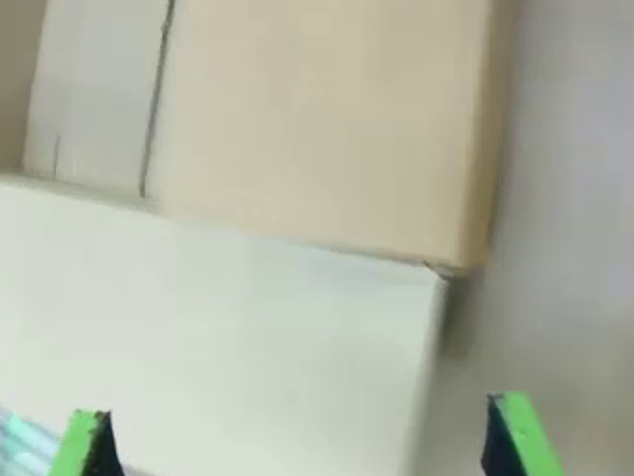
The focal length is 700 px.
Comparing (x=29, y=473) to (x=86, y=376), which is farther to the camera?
(x=29, y=473)

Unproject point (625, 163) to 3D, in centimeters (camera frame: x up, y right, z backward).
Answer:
(3.8, 16.1, -34.0)

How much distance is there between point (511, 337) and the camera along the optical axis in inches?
14.49

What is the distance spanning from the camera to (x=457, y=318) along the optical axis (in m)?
0.380

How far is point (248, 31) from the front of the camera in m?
0.268

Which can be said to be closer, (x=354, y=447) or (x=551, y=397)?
(x=354, y=447)

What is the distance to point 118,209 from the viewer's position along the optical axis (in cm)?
33.9

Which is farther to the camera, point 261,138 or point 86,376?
point 86,376

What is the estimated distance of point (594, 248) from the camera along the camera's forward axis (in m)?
0.349

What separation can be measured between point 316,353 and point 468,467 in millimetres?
142

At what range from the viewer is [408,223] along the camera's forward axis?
0.885 feet

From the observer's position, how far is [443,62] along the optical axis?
10.32 inches

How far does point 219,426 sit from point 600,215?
0.723 feet

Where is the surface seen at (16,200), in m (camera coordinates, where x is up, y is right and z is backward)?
(0.021, -0.169, -0.369)

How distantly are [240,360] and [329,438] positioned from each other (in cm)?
5.4

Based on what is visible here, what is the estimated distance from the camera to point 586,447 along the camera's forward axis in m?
0.354

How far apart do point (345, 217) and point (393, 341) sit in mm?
57
